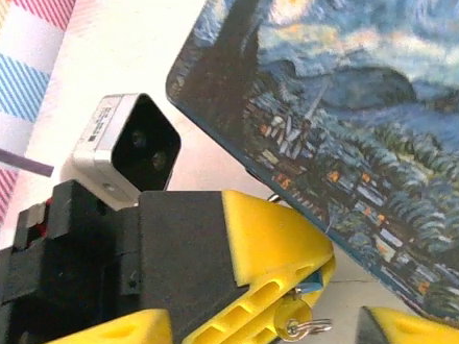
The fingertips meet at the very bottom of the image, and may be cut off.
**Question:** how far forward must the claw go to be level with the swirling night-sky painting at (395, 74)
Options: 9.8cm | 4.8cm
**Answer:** 4.8cm

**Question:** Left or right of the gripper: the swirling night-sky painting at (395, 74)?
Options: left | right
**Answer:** right

